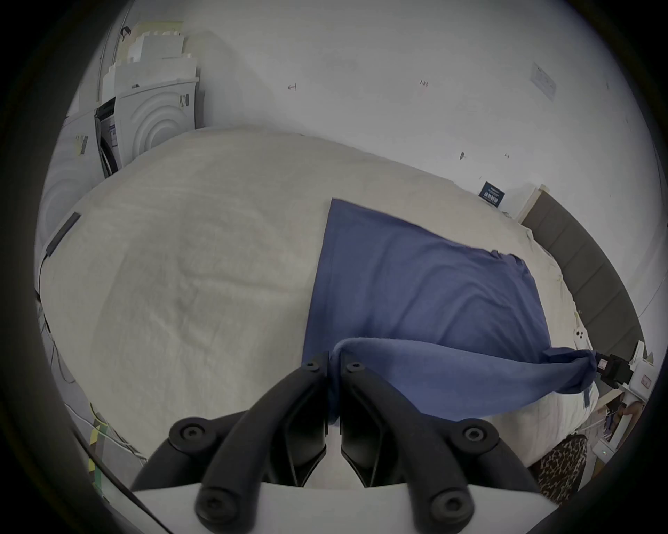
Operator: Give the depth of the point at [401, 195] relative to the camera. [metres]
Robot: About 0.528 m.
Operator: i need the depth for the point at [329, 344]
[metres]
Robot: It's 0.212 m away.
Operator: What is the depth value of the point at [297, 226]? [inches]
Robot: Roughly 13.0 in.
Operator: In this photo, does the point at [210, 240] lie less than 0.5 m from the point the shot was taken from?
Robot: Yes.
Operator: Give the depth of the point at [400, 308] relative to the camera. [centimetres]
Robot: Roughly 26.6 cm.
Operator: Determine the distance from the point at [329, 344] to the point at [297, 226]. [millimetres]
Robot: Approximately 206 mm.
